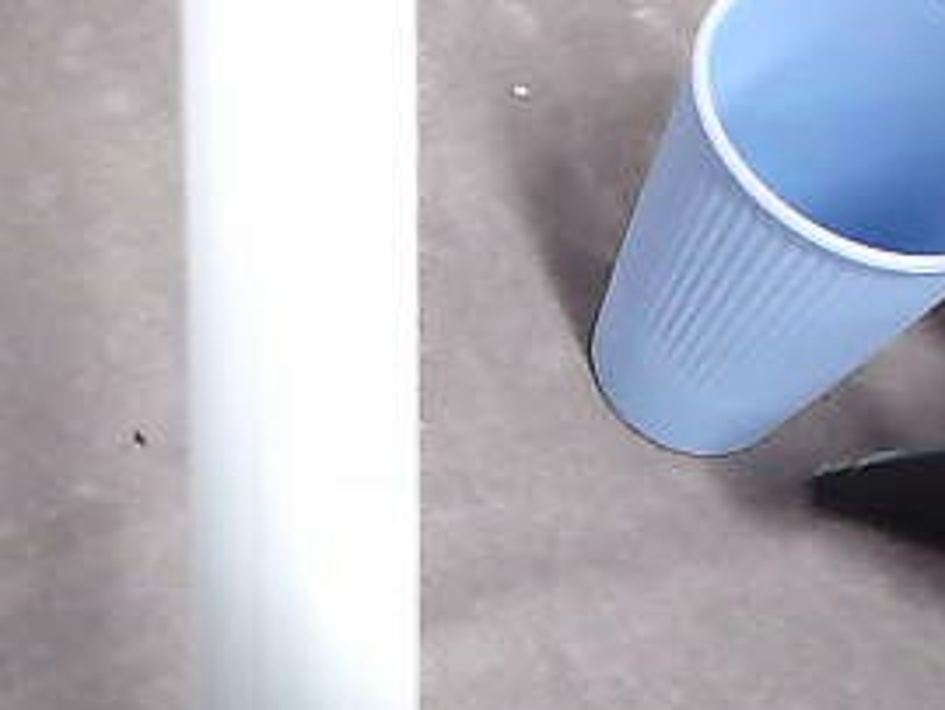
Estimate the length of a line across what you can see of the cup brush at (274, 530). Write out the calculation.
True span ≈ 1.7 cm
Endpoints: (191, 531), (418, 530)
Span in the image = √((418 − 191)² + (531 − 530)²) = 227 px
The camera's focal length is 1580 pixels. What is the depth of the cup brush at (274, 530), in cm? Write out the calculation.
Depth = focal length × true span / span in the image = 1580 × 1.7 / 227 = 11.8 cm
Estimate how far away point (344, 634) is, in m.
0.115
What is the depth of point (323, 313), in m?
0.112
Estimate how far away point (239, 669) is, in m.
0.116
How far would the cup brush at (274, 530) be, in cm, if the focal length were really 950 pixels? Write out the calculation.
Depth = focal length × true span / span in the image = 950 × 1.7 / 227 = 7.1 cm
